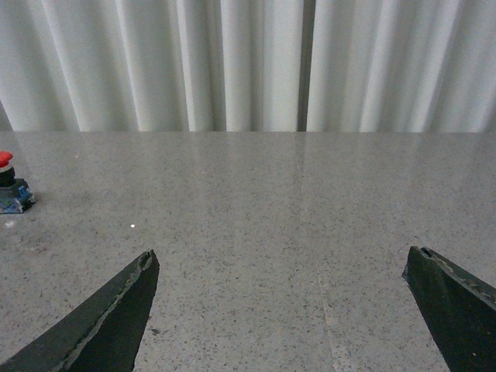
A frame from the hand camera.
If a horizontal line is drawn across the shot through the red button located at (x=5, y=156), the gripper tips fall below it.
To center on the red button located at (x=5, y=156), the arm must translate left.
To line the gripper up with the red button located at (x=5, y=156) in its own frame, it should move 310 mm left and 85 mm down.
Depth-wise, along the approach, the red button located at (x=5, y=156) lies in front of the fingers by 271 mm.
